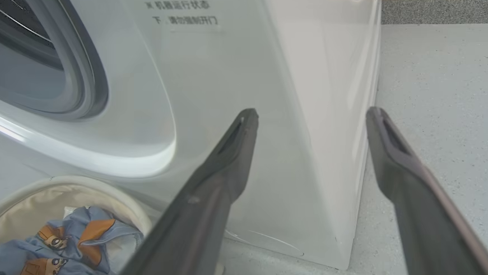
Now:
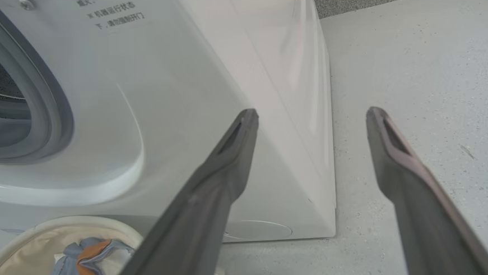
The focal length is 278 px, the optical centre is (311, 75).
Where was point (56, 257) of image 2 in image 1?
[66, 210]
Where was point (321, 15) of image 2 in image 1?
[381, 21]
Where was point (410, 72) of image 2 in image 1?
[466, 109]
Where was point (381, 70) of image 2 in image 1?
[434, 98]
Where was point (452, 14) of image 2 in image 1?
out of view
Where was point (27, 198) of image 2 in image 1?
[51, 148]
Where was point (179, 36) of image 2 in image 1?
[255, 56]
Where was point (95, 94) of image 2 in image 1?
[137, 78]
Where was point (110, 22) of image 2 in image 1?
[172, 19]
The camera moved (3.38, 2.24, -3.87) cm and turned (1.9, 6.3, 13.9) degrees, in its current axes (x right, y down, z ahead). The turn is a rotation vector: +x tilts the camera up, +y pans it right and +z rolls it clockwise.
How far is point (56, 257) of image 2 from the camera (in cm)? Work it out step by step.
Match in image 1: (66, 210)
Lens distortion: too large to triangulate
Depth by eye ~ 36.1 cm
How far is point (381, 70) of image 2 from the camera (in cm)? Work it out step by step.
Match in image 1: (434, 98)
Lens distortion: small
Without the rotation = (434, 98) rotated by (-1.9, -6.3, -13.9) degrees = (402, 81)
Parallax in x = 402 - 381 = 21 px
Pixels from centre = 402 - 311 = 91 px
Depth = (focal length * move right - pixels from centre * move ahead) / parallax = (278 * 3.38 - 91 * (-3.87)) / 21 = (939.64 - (-352.17)) / 21 = 1291.81 / 21 = 61.5 cm
